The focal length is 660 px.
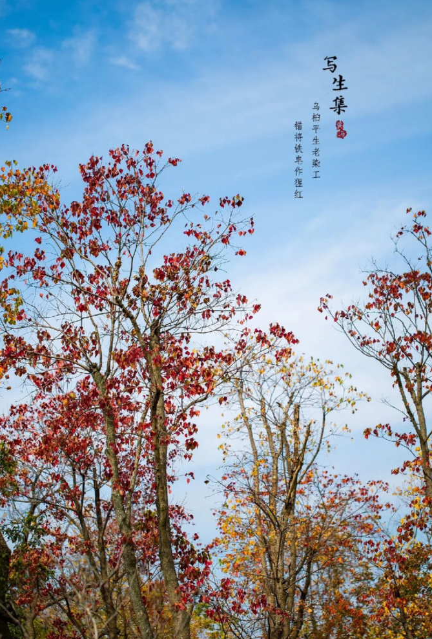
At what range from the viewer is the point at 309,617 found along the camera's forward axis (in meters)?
21.4

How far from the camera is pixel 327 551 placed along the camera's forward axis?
2012cm

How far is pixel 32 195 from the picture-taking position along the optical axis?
1361 centimetres

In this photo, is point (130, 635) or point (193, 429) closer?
point (193, 429)

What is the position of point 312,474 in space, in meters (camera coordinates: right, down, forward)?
(3.06, 4.92, 20.80)

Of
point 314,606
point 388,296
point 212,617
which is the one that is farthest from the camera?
point 314,606

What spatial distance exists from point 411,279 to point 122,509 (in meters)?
8.59

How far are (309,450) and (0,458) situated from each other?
7.01m

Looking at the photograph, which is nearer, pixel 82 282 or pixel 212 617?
pixel 212 617

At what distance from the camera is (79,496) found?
13.8m

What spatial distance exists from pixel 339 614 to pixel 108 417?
14.7 metres

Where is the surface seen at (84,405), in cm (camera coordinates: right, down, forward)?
(-272, 179, 1358)

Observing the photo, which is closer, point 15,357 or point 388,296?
point 15,357

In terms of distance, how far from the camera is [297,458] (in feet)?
44.9

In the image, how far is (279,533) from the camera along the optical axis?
11898mm

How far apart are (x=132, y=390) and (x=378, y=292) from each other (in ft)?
21.6

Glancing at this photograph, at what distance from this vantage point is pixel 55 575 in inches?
523

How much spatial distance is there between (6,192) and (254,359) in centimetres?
624

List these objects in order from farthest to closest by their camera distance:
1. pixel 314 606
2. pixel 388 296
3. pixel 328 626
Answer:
pixel 328 626 → pixel 314 606 → pixel 388 296

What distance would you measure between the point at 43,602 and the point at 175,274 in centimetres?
682

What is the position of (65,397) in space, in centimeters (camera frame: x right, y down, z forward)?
(-328, 170, 1427)

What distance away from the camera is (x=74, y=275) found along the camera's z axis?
13.4m

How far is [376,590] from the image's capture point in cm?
2179
